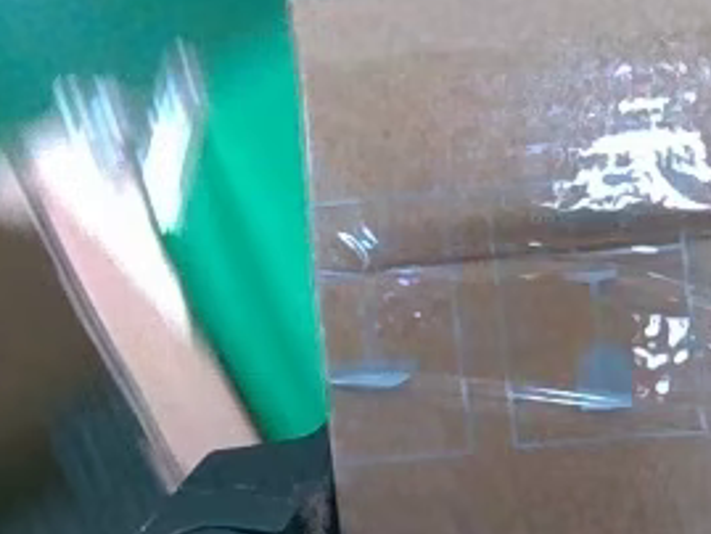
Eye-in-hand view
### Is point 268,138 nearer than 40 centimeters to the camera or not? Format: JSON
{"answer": false}

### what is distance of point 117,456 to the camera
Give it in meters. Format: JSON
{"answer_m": 0.491}

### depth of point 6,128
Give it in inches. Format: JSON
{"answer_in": 21.0}

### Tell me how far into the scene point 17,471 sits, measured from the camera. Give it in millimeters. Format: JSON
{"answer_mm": 496}

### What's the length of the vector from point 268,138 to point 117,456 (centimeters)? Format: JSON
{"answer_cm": 15.3}

